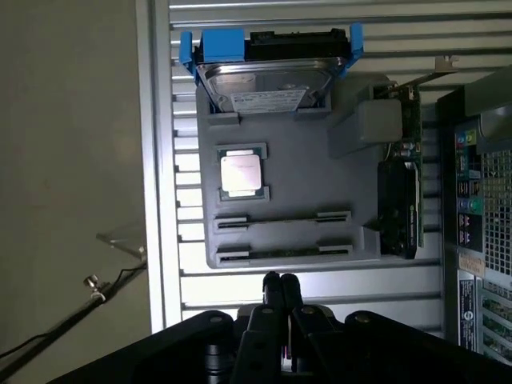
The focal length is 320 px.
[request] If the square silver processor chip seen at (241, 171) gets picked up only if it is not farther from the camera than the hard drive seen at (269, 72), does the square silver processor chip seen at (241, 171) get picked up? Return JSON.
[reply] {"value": "no"}
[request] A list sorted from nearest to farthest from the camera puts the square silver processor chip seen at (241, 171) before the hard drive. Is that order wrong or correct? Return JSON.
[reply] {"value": "wrong"}
